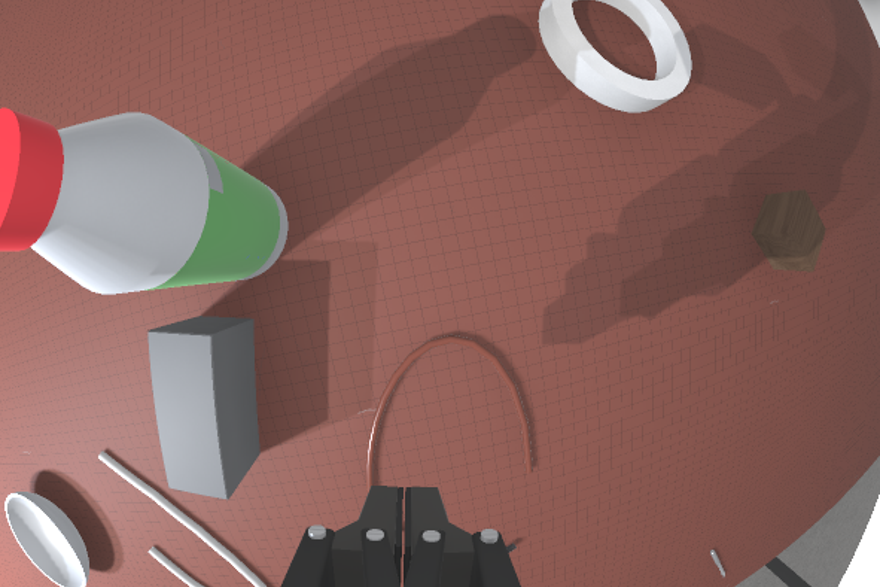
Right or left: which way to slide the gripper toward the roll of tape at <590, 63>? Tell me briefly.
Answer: Right!
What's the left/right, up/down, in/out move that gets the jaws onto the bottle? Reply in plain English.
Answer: 7 centimetres to the left, 10 centimetres up and 4 centimetres back, relative to the hand.
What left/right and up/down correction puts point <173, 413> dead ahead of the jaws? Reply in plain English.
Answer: Needs 11 centimetres to the left and 2 centimetres up to point at point <173, 413>.
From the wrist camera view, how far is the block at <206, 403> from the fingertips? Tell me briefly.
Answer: Roughly 10 centimetres.
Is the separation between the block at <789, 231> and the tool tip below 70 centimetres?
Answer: Yes
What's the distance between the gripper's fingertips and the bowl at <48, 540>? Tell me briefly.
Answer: Roughly 38 centimetres.
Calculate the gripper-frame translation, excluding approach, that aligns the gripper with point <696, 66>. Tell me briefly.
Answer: About 21 centimetres to the right and 24 centimetres up.
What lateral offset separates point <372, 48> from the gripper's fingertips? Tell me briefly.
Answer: Best guess: 2 centimetres to the left.
